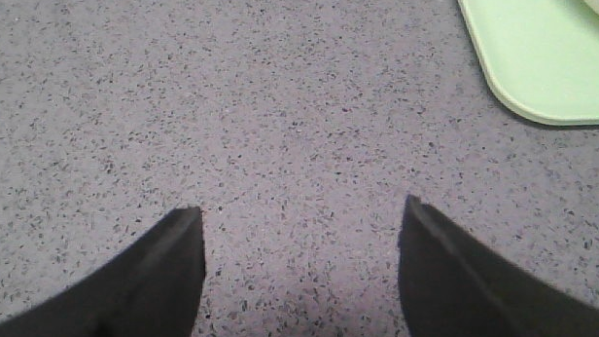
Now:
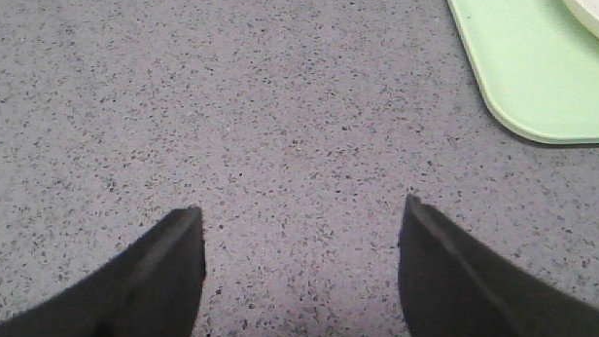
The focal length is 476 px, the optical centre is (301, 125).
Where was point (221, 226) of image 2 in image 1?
[220, 208]
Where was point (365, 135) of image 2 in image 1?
[365, 117]
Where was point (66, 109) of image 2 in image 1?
[62, 90]
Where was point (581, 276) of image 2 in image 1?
[582, 257]
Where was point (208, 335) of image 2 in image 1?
[208, 316]
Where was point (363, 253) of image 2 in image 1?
[363, 235]
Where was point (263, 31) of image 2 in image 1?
[262, 11]
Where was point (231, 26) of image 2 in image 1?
[230, 6]
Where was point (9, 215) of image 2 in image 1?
[5, 197]
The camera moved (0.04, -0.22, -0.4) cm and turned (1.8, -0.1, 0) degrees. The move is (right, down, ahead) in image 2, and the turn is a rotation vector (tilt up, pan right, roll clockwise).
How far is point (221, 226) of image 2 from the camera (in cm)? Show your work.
Match in image 1: (220, 208)
Lens distortion: small
Corrected for the turn = (220, 208) rotated by (-1.8, 0.1, 0) degrees = (220, 223)
Disparity in y = 223 - 226 = -3 px, too small to triangulate
Depth by eye ≈ 24.8 cm
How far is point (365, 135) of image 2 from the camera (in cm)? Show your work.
Match in image 1: (365, 117)
Lens distortion: small
Corrected for the turn = (365, 117) rotated by (-1.8, 0.1, 0) degrees = (366, 132)
Disparity in y = 132 - 135 = -3 px, too small to triangulate
Depth by eye ≈ 28.6 cm
